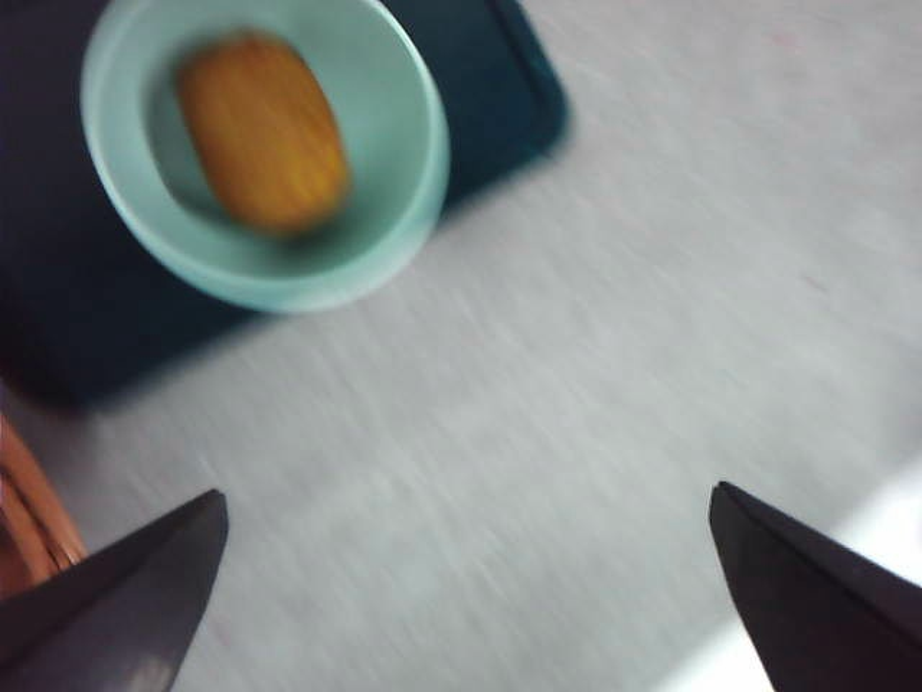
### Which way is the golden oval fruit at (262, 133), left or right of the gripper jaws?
left

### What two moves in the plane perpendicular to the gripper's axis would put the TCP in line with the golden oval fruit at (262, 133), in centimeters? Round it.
Shift 8cm to the left and 6cm up.

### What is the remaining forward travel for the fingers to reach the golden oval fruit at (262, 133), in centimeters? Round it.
Looks like 16cm.

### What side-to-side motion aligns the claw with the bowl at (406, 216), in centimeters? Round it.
3cm to the left, roughly.

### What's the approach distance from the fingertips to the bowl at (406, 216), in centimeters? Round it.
Roughly 16cm ahead of the tips.

